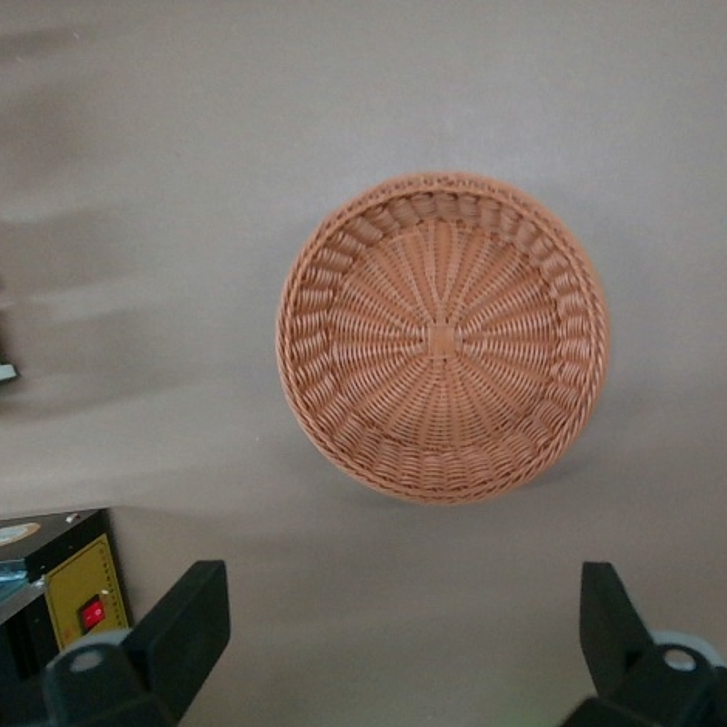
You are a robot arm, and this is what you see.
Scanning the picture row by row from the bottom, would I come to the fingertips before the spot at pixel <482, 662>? no
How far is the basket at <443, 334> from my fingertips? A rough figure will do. 42 cm
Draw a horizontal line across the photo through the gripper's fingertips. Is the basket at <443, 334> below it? no
